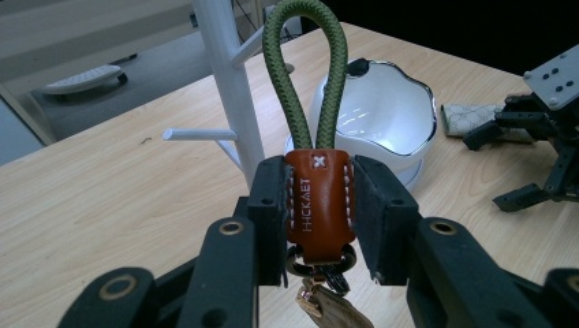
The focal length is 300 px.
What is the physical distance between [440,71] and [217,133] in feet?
1.50

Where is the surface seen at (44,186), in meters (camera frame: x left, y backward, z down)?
(0.320, -0.383, 0.029)

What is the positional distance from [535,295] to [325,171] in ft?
0.19

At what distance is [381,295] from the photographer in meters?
0.25

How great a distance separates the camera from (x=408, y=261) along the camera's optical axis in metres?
0.08

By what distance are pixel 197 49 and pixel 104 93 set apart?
696 millimetres

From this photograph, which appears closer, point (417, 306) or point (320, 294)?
point (417, 306)

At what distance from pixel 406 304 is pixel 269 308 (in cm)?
11.5

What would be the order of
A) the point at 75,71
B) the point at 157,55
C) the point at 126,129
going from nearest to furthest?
the point at 126,129, the point at 75,71, the point at 157,55

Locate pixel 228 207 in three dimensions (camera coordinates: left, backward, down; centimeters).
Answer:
(6.9, -33.4, 4.8)

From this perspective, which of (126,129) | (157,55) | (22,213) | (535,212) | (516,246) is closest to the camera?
(516,246)

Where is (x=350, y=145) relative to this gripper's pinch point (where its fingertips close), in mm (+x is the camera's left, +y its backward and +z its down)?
(-46, -159, -25)

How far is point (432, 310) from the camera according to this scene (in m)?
0.07

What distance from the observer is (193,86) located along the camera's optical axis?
1.762ft

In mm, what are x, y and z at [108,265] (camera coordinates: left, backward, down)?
(180, -293, 101)

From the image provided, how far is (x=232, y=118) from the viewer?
0.20 metres

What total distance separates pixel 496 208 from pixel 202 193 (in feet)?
1.06

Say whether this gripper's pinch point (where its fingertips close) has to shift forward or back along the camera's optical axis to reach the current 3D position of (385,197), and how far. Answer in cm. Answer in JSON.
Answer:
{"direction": "back", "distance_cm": 3.5}

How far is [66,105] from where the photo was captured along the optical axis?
174.5cm

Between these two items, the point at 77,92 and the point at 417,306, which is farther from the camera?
the point at 77,92

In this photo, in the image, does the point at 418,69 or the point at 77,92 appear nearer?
the point at 418,69

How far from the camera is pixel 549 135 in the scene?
0.992 ft

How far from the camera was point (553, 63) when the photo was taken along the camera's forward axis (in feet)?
0.86

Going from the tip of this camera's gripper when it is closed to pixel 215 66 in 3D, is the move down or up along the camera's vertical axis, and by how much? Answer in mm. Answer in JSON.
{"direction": "up", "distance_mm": 66}

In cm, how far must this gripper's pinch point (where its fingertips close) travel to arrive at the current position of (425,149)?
20.8

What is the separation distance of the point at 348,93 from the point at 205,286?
1.064ft

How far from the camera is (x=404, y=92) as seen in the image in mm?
336
